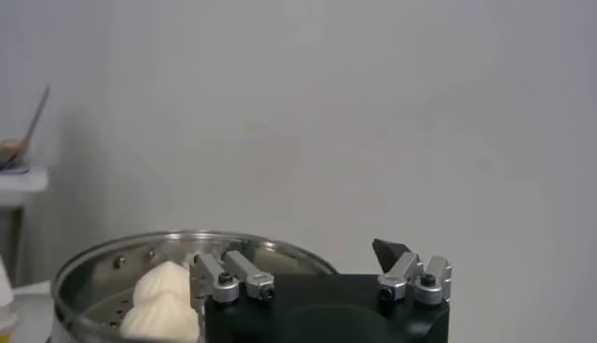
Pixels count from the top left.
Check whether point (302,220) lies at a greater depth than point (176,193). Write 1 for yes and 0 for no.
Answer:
0
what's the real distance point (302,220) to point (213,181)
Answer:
27.0 cm
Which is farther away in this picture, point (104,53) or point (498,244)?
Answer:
Point (104,53) sits farther back.
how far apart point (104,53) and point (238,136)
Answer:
Estimated: 45.6 cm.
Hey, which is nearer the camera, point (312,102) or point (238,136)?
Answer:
Point (312,102) is nearer.
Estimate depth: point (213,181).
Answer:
Maybe 77.3 cm.
